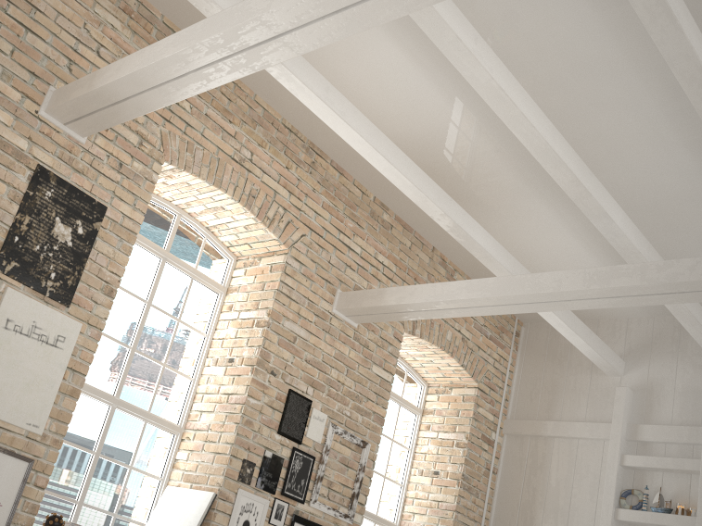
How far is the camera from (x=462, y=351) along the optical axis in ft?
29.4

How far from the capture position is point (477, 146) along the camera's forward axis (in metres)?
6.96

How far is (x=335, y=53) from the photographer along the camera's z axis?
625cm

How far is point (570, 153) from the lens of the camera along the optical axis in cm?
579

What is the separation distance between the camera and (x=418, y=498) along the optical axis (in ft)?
29.3

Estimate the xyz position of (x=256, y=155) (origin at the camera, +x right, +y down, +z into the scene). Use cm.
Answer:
(-79, -90, 688)

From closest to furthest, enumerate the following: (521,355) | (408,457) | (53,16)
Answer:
1. (53,16)
2. (408,457)
3. (521,355)

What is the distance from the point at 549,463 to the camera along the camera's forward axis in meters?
9.01

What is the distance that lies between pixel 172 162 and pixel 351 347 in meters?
2.48

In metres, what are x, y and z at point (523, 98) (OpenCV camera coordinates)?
(1.07, -1.03, 5.34)

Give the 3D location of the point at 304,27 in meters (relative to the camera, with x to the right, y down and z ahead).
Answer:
(-0.23, -1.15, 4.07)

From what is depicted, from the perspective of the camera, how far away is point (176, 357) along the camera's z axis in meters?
6.87

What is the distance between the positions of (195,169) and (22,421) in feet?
7.69

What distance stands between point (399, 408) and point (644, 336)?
8.82 feet

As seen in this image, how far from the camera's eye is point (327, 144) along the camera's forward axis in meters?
7.42

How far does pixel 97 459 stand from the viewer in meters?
6.16

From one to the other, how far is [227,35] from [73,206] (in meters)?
1.90

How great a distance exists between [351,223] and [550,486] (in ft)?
11.9

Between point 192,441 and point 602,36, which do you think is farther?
point 192,441

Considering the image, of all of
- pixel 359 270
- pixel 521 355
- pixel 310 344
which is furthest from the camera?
pixel 521 355

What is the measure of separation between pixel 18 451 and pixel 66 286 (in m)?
1.11

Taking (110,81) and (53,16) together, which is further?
(53,16)

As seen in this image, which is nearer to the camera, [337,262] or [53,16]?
[53,16]
